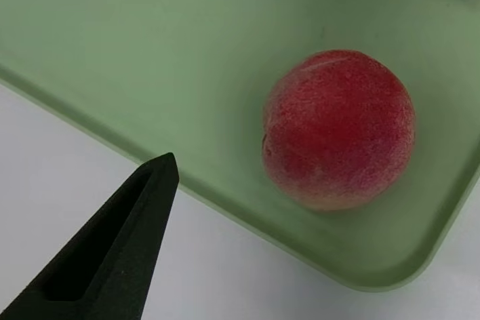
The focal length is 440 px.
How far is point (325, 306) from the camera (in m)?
0.244
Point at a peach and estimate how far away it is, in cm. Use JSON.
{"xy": [340, 128], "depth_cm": 17.0}
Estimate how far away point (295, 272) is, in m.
0.247
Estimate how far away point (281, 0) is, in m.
0.248
